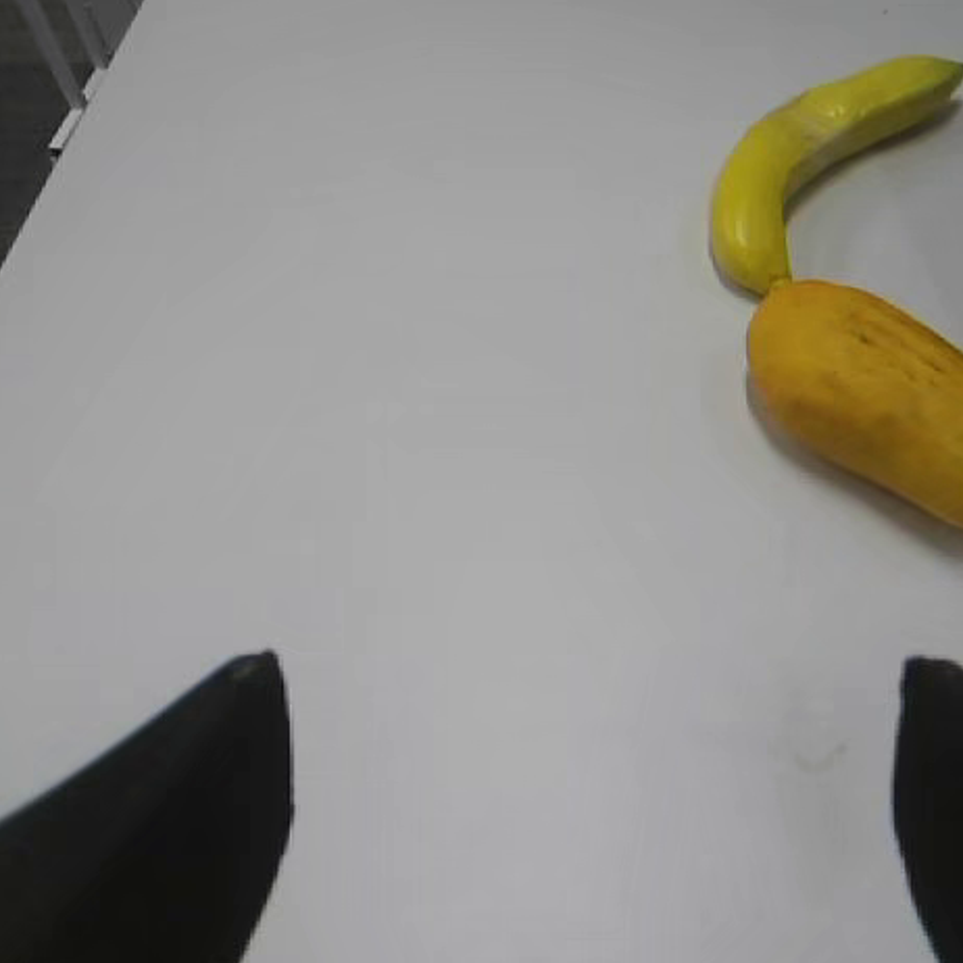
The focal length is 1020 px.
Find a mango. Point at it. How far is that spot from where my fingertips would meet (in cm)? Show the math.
Where the fingertips would meet: at (591, 735), depth ~ 12.0 cm
Mango: at (886, 403), depth ~ 35.3 cm
Ahead = object depth - fingertip depth = 35.3 - 12.0 = 23.3 cm
Right of the fingertips ~ 10.6 cm
Down from the fingertips ~ -5.2 cm
Straight-line distance = sqrt(ahead**2 + right**2 + down**2) = sqrt(23.3**2 + 10.6**2 + (-5.2)**2) = 26.1 cm
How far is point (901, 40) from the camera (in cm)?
58.0
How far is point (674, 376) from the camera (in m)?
0.431
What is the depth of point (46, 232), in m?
0.516
